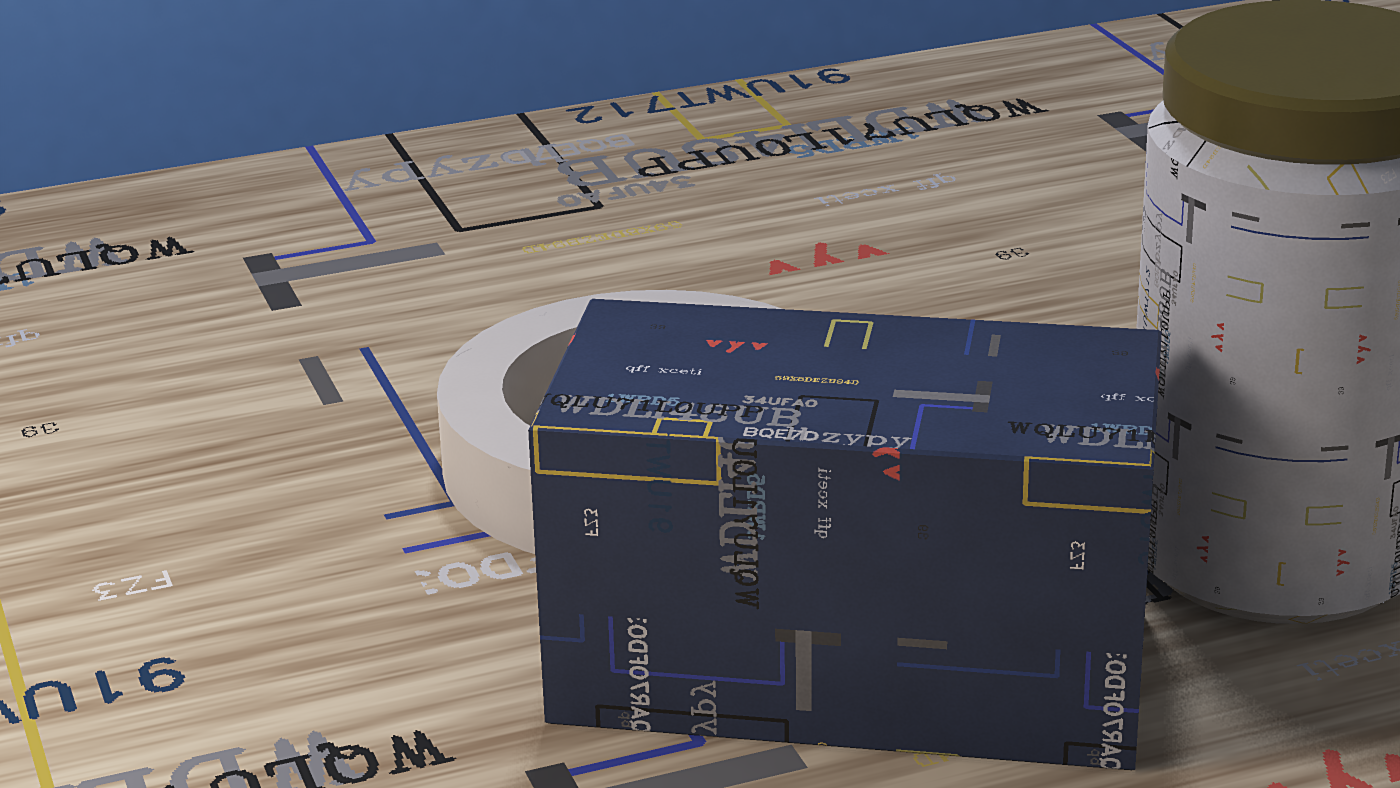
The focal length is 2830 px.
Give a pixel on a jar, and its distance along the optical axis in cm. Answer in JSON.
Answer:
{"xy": [1276, 310], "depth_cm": 62.6}

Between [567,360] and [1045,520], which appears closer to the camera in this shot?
[1045,520]

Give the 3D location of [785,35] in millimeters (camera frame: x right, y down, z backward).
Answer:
(33, -139, -1098)

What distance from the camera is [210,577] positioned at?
698 millimetres

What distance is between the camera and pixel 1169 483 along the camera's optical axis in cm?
66.3

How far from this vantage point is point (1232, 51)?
63.3cm

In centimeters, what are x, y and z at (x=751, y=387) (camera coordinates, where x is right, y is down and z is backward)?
(1.1, -0.1, -61.6)

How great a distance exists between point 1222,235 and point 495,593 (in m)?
0.196

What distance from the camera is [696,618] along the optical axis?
2.026ft

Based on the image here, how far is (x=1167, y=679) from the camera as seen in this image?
2.128ft

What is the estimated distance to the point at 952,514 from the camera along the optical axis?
0.594 metres

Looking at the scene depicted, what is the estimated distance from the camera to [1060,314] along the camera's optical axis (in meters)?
0.819

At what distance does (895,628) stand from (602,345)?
0.304ft

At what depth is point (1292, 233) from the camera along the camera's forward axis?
2.023ft

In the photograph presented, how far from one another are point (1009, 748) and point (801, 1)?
0.528 m

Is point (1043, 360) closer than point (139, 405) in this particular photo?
Yes

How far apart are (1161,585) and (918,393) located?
10.8cm

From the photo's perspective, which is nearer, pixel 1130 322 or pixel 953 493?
pixel 953 493
